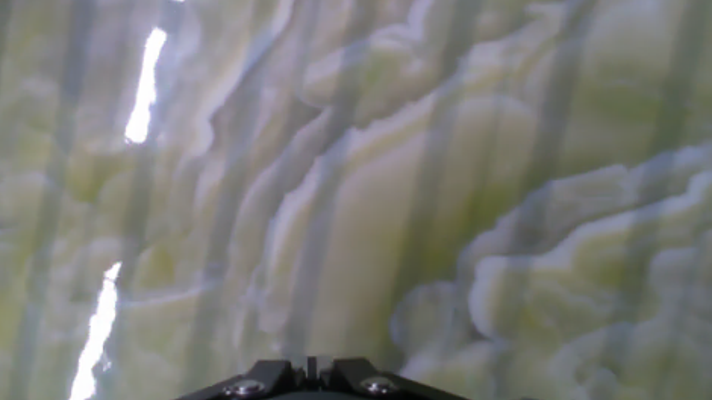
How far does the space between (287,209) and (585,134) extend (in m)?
0.119

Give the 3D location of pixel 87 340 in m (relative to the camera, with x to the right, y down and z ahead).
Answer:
(-0.119, 0.062, 0.300)

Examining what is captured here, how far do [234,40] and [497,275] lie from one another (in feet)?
0.466

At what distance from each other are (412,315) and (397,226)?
0.036m

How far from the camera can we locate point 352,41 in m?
0.271

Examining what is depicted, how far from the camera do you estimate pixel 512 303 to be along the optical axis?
10.57 inches

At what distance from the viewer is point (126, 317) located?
0.972 feet

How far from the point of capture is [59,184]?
29.7 cm

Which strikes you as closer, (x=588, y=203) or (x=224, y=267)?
(x=588, y=203)

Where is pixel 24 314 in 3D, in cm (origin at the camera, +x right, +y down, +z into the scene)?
(-14.9, 5.1, 30.4)

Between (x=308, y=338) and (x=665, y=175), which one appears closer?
(x=665, y=175)

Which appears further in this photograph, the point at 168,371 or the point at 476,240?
the point at 168,371

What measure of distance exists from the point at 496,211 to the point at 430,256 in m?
0.031

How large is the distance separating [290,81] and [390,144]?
0.159 feet

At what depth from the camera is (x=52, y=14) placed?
29.1cm

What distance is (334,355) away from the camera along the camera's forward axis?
0.923ft

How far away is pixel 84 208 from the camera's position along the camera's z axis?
0.296 m

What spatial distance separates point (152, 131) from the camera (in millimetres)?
288

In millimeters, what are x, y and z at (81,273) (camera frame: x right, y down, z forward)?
(-121, 32, 298)

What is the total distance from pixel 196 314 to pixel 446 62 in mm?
147

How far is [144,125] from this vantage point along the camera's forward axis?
0.288m
